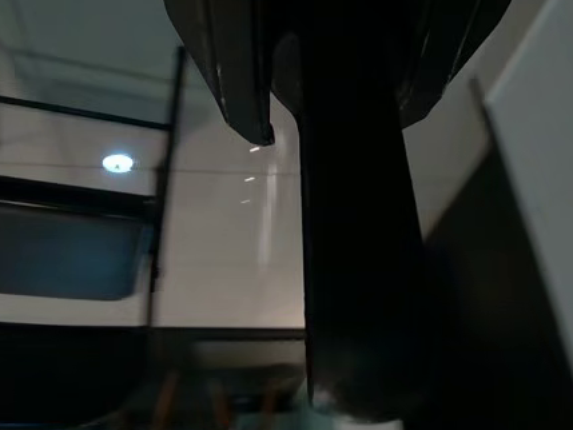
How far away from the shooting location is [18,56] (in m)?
0.89

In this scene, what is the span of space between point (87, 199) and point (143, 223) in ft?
0.28

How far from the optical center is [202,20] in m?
0.07

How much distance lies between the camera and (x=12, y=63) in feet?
2.97

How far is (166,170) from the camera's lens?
0.85 metres

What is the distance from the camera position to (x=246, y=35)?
0.07 meters

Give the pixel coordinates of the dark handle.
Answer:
[353, 199]

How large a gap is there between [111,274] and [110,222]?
14.9 cm

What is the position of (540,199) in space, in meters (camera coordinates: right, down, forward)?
(0.378, -0.023, 0.807)

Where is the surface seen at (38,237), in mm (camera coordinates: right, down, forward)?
(-366, 33, 784)

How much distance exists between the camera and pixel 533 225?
0.82 m

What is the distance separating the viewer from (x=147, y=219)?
2.559ft

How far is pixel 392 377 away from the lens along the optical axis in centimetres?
6.6

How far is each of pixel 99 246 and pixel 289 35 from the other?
79.5 centimetres
